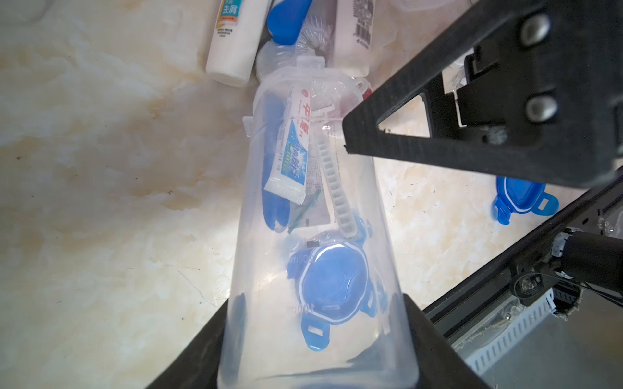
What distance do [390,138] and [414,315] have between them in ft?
0.213

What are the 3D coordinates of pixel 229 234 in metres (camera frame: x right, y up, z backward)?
(-0.076, -0.040, -0.196)

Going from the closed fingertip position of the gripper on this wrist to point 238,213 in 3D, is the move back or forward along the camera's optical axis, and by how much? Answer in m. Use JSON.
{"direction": "forward", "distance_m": 0.102}

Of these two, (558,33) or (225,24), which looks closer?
(558,33)

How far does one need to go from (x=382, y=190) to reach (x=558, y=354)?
1.383 feet

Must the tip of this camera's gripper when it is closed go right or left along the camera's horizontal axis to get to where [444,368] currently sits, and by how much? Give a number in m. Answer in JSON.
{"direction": "right", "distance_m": 0.036}

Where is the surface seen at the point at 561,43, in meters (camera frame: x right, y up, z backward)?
(0.073, 0.039, -0.064)

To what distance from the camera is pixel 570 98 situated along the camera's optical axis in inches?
2.56

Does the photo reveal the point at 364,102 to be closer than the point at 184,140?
Yes

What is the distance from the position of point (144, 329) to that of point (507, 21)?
28.2 cm

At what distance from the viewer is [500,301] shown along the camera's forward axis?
0.304m

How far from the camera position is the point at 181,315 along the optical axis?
0.619ft

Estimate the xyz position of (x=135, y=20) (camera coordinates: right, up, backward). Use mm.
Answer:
(-136, 118, -165)

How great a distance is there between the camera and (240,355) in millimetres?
62

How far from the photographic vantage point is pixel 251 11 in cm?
16.8

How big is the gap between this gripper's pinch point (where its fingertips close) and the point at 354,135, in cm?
7.5

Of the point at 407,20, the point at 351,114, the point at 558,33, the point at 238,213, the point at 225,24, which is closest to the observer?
the point at 558,33

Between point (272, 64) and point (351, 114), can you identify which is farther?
point (272, 64)

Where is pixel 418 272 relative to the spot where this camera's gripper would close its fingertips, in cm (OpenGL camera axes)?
(12.5, -4.6, -16.7)

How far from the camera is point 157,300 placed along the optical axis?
18.2 centimetres

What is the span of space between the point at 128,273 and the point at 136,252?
0.017 meters

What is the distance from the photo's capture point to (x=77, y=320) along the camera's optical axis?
0.549 feet

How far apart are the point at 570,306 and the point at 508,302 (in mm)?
133

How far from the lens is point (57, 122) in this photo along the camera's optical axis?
0.156m

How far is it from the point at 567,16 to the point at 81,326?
31.1cm

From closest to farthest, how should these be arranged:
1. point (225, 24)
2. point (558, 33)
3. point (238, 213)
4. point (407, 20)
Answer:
point (558, 33) → point (225, 24) → point (238, 213) → point (407, 20)

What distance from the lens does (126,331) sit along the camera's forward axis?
0.581ft
